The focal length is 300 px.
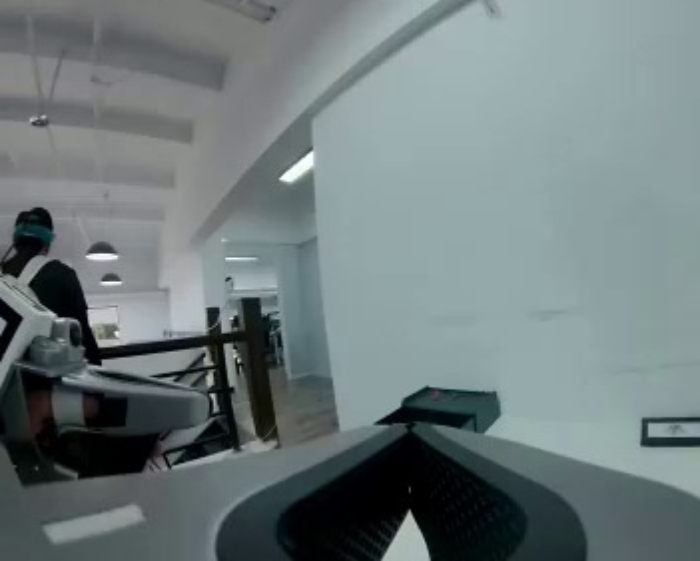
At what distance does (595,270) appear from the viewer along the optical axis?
531 millimetres

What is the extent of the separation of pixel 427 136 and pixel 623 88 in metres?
0.58

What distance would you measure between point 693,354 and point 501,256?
0.51 metres

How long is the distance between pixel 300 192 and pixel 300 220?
2.420 feet

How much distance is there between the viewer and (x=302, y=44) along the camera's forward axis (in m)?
1.49

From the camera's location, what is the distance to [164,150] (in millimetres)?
4124

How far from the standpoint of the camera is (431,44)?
0.87 meters

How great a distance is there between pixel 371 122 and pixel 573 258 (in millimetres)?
894

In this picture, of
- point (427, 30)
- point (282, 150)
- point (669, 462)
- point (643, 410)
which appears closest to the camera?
point (669, 462)

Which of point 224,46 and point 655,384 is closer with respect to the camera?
point 655,384

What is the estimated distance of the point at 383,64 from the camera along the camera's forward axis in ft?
3.46

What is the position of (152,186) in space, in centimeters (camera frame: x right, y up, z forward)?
(-336.2, 153.8, 471.9)

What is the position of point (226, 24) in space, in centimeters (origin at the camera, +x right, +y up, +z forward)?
(-118.8, 220.3, 218.0)

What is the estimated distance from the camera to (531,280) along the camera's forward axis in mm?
654

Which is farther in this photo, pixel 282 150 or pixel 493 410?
pixel 282 150

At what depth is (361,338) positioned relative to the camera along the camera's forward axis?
46.10 inches

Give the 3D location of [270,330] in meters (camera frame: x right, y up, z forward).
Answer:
(-1.332, -0.816, 5.018)

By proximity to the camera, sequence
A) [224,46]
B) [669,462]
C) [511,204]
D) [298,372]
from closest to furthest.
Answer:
[669,462], [511,204], [224,46], [298,372]

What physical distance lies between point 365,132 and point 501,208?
671 millimetres

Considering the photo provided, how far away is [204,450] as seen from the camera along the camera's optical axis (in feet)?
8.69

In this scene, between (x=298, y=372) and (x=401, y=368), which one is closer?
(x=401, y=368)

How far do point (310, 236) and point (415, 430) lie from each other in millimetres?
4793

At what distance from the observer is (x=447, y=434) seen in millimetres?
92
